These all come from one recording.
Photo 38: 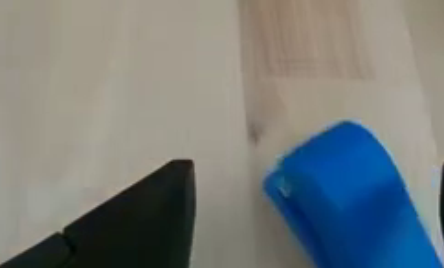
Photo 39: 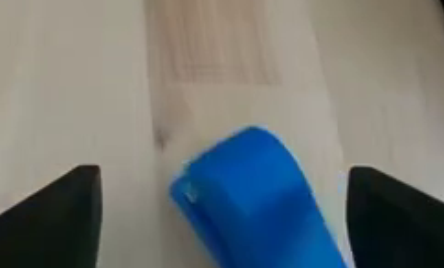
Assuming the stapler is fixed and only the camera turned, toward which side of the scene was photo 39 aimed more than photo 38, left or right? Right.
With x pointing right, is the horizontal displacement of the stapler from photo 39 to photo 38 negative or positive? Positive.
